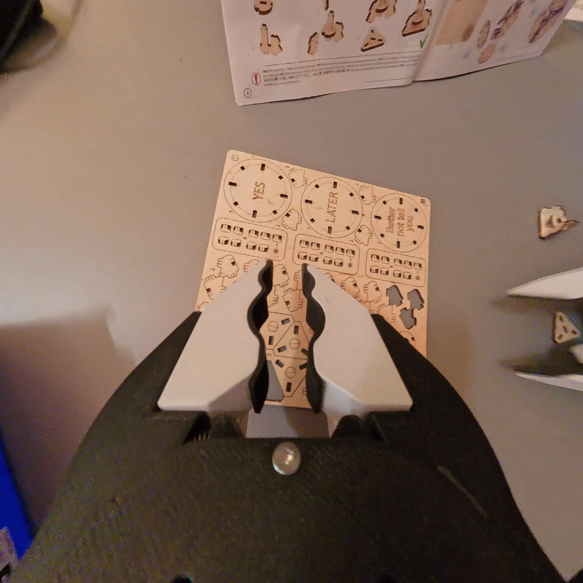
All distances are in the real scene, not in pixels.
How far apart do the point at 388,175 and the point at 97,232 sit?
0.238m

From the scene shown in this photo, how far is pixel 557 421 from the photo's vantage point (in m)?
0.212

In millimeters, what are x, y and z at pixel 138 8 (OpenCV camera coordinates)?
(-127, -235, 203)

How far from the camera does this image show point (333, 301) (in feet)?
0.338

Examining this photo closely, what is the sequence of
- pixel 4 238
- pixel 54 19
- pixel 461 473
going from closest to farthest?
1. pixel 461 473
2. pixel 4 238
3. pixel 54 19

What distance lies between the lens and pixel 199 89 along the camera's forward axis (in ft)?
0.661

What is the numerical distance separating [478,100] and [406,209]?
16.2cm

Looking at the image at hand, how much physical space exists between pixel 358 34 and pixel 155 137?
0.181m

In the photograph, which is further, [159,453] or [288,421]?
[288,421]

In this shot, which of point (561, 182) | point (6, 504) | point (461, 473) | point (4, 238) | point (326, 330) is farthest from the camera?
point (561, 182)

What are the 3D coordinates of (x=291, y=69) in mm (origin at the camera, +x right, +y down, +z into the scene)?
(0, -181, 199)

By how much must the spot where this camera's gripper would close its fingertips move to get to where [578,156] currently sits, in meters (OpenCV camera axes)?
(0.315, -0.134, 0.116)

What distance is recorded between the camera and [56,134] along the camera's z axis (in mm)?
175

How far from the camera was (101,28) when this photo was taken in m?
0.194

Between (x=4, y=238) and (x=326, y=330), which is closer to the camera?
(x=326, y=330)

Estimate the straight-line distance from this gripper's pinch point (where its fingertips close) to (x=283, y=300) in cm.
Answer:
3.9

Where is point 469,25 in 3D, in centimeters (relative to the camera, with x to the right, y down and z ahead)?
(15.9, -23.8, 21.9)

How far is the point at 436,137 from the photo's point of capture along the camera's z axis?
0.238 metres

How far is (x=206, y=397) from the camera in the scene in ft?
0.215

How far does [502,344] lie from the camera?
215 mm

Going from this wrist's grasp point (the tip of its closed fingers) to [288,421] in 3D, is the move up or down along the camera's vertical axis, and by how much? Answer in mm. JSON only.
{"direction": "down", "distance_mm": 106}

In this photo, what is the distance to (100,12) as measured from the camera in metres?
0.196

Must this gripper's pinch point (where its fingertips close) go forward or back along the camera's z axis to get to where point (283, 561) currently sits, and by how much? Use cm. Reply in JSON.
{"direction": "back", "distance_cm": 11.4}

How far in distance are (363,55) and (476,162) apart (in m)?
0.147

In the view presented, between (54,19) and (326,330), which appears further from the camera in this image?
(54,19)

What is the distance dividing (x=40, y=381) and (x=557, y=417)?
0.394 m

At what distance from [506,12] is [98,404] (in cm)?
46.0
